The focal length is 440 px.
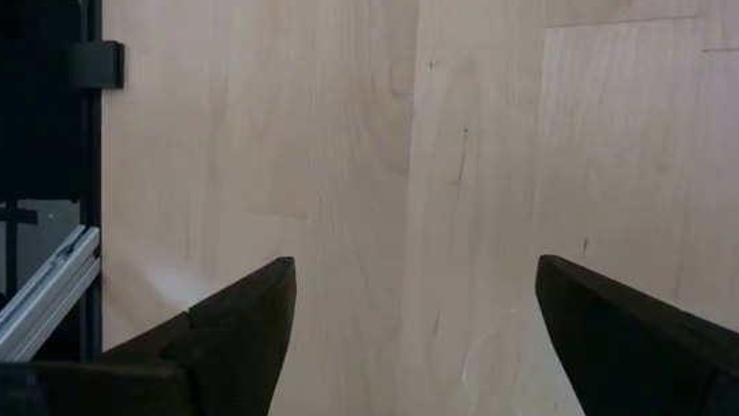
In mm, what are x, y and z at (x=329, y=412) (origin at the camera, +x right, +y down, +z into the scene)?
(-18, 92, 199)

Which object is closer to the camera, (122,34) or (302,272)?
(302,272)

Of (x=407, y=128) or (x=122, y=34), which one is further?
(x=122, y=34)

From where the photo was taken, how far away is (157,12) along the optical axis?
0.737 ft

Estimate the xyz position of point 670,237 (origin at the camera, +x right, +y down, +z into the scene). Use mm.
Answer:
(98, 9, 139)

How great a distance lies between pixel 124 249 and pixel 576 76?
0.242 metres

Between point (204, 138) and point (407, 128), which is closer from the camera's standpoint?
point (407, 128)

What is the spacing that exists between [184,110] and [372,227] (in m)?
0.119

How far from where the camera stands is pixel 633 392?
0.073 meters

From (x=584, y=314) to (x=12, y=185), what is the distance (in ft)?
1.106

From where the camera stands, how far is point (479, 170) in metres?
0.163

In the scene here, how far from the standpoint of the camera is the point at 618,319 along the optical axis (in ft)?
0.247

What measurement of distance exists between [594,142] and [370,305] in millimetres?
107

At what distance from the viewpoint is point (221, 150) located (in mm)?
213

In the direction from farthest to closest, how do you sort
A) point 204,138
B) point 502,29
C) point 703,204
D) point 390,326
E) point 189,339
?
point 204,138 > point 390,326 > point 502,29 > point 703,204 > point 189,339

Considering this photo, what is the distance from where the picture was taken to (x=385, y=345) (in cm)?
18.5

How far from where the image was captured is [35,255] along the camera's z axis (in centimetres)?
27.6

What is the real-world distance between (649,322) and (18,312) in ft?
0.911

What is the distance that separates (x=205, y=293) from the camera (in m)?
0.224

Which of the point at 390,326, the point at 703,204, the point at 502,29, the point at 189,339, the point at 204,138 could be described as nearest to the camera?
the point at 189,339

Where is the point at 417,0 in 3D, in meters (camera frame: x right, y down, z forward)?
(0.019, -0.081, 0.168)

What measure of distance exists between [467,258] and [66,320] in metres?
0.236

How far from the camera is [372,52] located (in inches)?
6.96
